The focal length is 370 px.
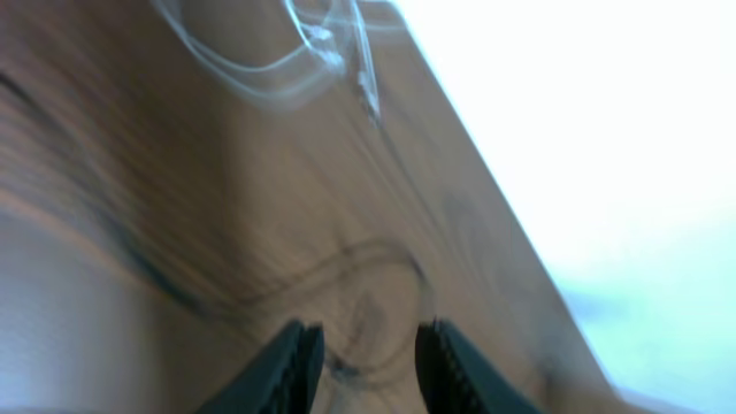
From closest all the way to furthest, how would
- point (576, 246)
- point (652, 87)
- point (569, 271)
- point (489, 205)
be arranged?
point (652, 87) → point (489, 205) → point (576, 246) → point (569, 271)

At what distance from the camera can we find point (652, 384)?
3.020 feet

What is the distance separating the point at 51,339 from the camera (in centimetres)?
21.0

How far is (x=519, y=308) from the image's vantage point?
619mm

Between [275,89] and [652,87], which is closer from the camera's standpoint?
[275,89]

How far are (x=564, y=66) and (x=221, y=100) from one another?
319 mm

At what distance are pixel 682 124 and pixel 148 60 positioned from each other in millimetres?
462

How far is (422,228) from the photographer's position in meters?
0.440

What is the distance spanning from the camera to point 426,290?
1.465 ft

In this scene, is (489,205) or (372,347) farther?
(489,205)

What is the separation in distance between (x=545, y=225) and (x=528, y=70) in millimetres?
288

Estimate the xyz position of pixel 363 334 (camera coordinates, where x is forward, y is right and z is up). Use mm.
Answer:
(377, -7, -128)

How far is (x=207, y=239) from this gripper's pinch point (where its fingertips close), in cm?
21.1

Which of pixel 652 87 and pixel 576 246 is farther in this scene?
pixel 576 246

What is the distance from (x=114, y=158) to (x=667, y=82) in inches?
17.54

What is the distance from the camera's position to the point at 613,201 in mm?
479

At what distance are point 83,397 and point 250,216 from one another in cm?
15.0

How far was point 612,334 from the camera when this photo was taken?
789 mm

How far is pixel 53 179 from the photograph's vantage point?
21.0 cm

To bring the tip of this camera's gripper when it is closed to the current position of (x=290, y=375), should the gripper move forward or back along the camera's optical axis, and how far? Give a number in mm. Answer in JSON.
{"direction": "back", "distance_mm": 20}

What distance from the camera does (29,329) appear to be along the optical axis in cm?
20.4

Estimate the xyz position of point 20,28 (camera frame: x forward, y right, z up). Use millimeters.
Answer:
(200, -189, 97)

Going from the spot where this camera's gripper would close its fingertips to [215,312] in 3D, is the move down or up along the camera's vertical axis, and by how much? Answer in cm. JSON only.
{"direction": "down", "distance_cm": 4.4}

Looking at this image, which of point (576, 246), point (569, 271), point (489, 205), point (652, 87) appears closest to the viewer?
point (652, 87)

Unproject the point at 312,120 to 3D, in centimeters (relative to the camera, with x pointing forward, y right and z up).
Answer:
(33.2, -5.2, 7.7)

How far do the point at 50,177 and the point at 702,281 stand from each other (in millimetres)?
732

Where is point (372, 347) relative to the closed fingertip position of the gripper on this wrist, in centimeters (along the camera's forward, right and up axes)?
(29.0, 0.2, -11.1)
